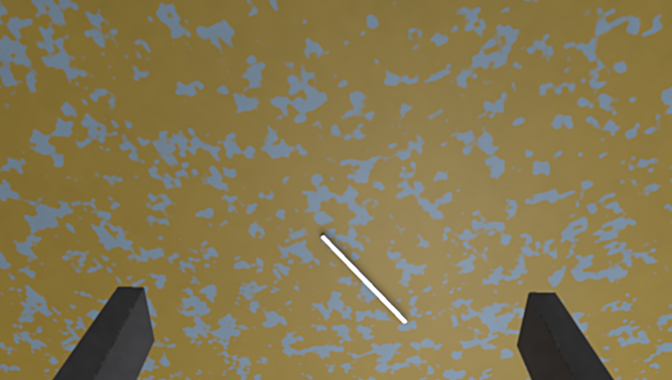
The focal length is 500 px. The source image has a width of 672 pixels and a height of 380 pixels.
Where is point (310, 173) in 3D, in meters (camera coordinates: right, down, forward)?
(-0.013, -0.008, 0.256)

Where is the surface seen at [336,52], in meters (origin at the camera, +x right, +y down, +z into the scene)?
(0.000, -0.063, 0.227)

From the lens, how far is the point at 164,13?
0.720ft

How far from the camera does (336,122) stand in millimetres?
243

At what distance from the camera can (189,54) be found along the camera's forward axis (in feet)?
0.748

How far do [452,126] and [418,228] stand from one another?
60mm

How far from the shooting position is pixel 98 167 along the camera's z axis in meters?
0.257

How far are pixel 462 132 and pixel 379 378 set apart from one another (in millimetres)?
174

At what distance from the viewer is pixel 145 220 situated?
272mm

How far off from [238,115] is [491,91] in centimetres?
12.0

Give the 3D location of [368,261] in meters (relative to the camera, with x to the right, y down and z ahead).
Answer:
(0.018, 0.040, 0.282)

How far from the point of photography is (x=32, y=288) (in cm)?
29.6

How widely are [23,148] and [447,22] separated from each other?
0.216 metres

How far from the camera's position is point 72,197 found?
26.5 cm

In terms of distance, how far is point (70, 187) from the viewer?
0.263m

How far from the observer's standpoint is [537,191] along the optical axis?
0.259 metres
